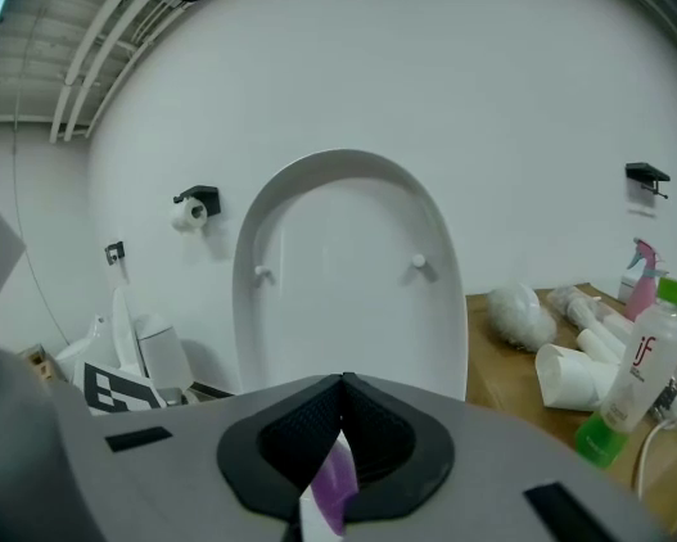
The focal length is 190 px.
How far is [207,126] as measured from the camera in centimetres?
58.1

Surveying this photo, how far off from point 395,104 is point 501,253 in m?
0.500

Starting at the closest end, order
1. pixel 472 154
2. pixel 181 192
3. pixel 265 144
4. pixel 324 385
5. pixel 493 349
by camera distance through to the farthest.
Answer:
pixel 324 385 < pixel 493 349 < pixel 472 154 < pixel 265 144 < pixel 181 192

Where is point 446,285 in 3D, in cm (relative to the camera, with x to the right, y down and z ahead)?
(13.4, 1.8, 22.1)

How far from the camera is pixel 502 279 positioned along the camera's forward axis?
0.451 meters

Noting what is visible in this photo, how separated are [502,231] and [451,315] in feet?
1.323

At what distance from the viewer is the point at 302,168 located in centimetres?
26.5

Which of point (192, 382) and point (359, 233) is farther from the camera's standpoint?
point (192, 382)

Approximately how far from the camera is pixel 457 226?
0.460m

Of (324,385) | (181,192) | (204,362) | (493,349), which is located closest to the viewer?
(324,385)

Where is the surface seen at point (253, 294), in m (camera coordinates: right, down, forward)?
(-0.155, 0.043, 0.337)

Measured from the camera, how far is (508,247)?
0.430 meters

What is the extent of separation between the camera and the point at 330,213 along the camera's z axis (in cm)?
28.2

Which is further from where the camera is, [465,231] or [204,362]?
[204,362]

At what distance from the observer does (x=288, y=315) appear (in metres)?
0.324

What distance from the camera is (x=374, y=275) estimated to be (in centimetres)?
26.8

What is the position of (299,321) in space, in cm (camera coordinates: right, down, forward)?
(-6.5, 8.5, 31.6)

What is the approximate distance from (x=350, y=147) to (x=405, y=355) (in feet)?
1.706

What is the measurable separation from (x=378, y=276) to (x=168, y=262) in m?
1.045

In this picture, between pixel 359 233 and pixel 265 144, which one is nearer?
pixel 359 233

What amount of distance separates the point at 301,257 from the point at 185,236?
2.446 feet

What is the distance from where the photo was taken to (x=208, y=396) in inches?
37.95

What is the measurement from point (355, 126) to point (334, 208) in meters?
0.364
